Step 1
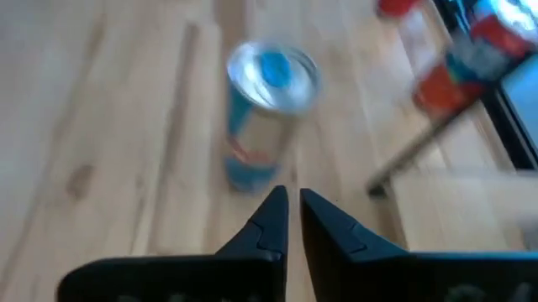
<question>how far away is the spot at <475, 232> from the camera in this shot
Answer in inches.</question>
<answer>9.1</answer>
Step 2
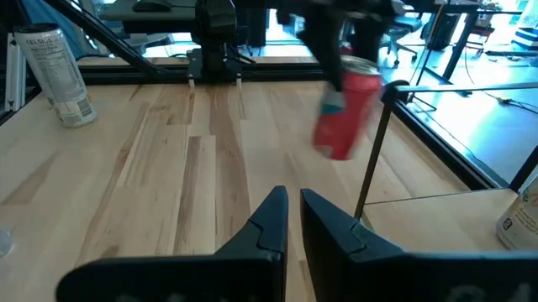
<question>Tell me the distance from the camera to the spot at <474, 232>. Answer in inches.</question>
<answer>10.9</answer>
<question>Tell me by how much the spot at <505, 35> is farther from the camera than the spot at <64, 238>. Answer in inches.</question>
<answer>138.6</answer>
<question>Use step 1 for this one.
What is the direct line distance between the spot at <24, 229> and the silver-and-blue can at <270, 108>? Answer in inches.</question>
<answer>8.7</answer>
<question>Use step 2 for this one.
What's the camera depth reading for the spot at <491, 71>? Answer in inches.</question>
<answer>131.6</answer>
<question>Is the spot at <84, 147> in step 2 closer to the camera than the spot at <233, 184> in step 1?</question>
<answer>Nope.</answer>
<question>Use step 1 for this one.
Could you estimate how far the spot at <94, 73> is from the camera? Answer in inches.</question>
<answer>11.4</answer>
